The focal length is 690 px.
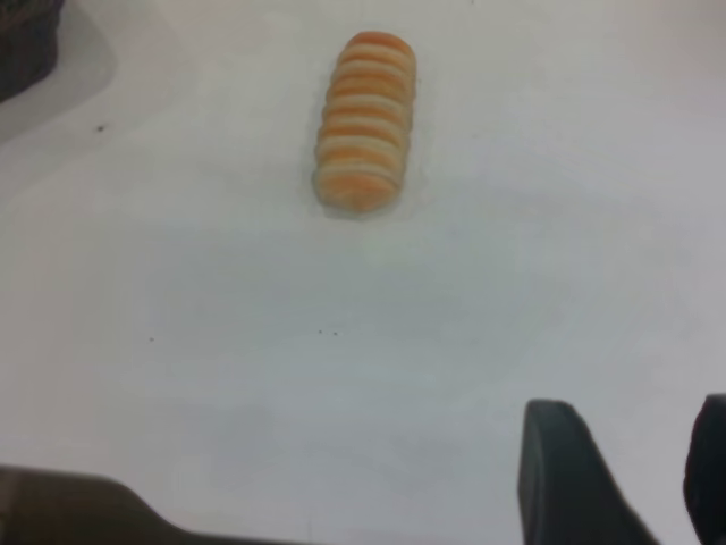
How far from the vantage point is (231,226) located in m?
0.471

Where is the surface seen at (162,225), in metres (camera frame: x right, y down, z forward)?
(-0.132, -0.036, 0.469)

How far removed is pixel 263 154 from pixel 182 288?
4.62 inches

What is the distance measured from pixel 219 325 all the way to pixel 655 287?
29.0 cm

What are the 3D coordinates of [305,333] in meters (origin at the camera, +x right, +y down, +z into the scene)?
(-0.033, 0.035, 0.440)

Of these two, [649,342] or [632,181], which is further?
[632,181]

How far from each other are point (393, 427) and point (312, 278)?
0.111 meters

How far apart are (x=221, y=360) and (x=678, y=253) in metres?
0.317

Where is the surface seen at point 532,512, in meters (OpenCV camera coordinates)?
(0.029, 0.039, 0.116)

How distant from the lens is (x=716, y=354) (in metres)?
0.448

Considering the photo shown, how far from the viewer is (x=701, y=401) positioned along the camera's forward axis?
434mm

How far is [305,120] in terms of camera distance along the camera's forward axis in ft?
1.684

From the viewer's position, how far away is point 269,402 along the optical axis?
0.419 m

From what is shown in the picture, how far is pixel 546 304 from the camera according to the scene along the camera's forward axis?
1.502 feet

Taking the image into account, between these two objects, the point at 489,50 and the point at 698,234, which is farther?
the point at 489,50

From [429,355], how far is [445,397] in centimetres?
2.8

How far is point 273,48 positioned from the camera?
0.541 meters

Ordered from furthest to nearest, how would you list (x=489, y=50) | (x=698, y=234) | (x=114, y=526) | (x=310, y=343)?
(x=489, y=50) > (x=698, y=234) > (x=310, y=343) > (x=114, y=526)

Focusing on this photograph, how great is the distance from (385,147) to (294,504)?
0.233 m

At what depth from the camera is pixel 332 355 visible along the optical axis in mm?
434

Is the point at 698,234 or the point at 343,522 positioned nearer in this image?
the point at 343,522

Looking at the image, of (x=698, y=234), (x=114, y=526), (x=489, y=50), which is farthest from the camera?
(x=489, y=50)

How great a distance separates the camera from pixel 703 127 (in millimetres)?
528
